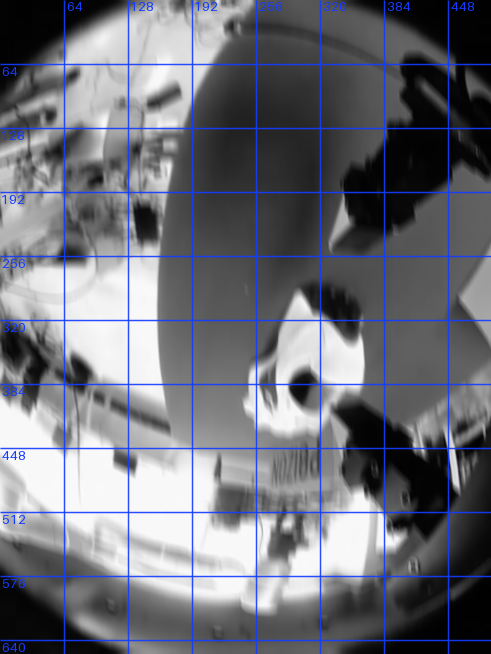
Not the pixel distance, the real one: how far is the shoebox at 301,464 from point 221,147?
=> 66.4cm
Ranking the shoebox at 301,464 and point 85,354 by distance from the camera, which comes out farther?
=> point 85,354
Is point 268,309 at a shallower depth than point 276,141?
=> no
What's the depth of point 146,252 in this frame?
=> 95.8cm
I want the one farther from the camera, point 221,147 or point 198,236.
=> point 198,236
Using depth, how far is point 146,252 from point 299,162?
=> 101.3cm
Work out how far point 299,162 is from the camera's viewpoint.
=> 15.2cm
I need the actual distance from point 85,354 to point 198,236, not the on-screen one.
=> 259.9cm
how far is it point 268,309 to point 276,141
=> 19.3cm
